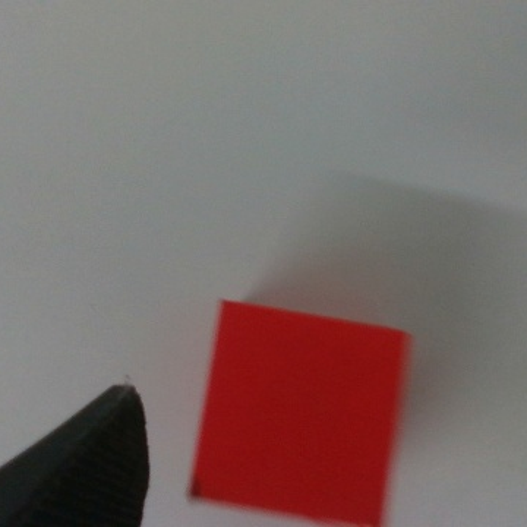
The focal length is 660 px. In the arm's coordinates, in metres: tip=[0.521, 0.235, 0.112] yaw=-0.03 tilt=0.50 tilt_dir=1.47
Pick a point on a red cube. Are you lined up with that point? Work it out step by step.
Red cube: at (299, 426)
Where the gripper would land: (326, 425)
Offset right in the picture ~ -0.006 m
Offset up in the picture ~ 0.000 m
Picture right, in the arm's axes = (cos(yaw), sin(yaw)) = (cos(-0.03), sin(-0.03)) = (1.000, -0.030)
Picture up, in the arm's axes = (-sin(yaw), cos(yaw)) = (0.030, 1.000)
Move = offset right * picture right + offset up * picture up = -0.006 * (1.000, -0.030) + 0.000 * (0.030, 1.000) = (-0.006, 0.000) m
Target = tip + move = (0.521, 0.235) + (-0.006, 0.000) = (0.515, 0.235) m
Distance to move = sqrt((-0.006)**2 + 0.000**2) = 0.006 m
Lined up (within 0.02 m)? 0.006 < 0.02, so yes
